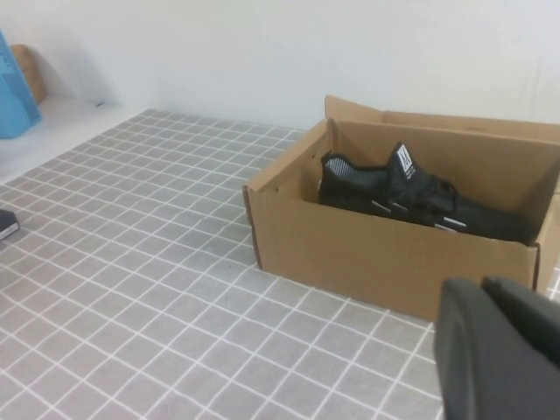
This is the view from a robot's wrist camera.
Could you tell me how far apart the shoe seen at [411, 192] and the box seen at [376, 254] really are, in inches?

I get 5.2 in.

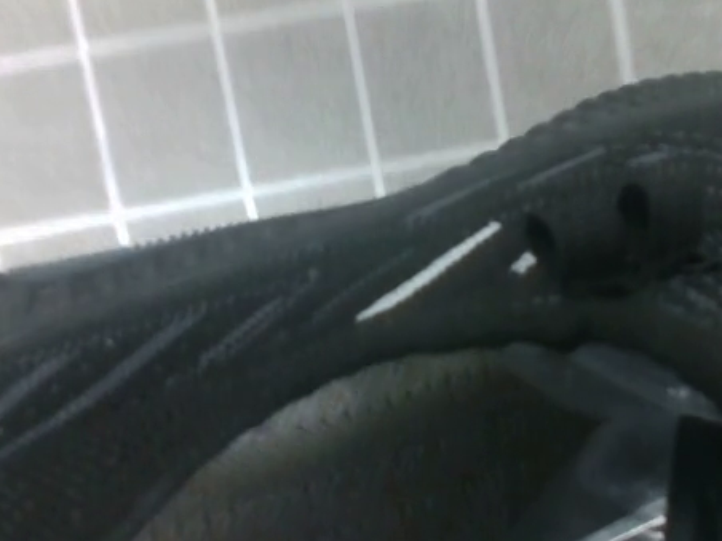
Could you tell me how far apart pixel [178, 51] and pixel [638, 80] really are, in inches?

I get 5.5 in.

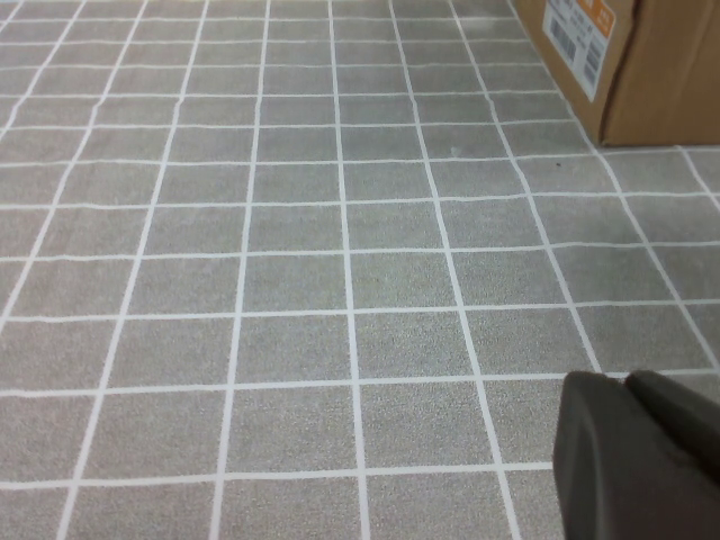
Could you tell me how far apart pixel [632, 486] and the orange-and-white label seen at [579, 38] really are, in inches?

I get 15.6 in.

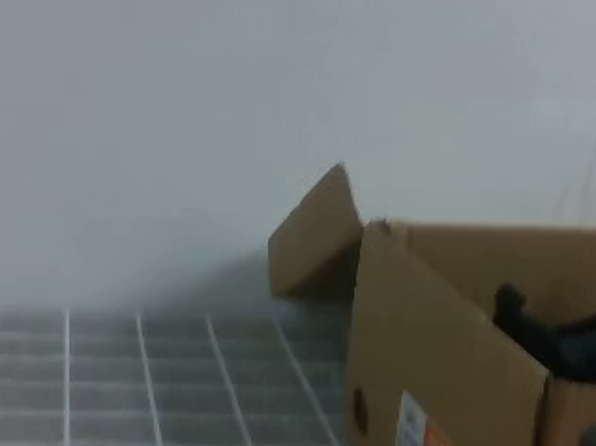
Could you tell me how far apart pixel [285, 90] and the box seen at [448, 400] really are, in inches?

I get 13.2 in.

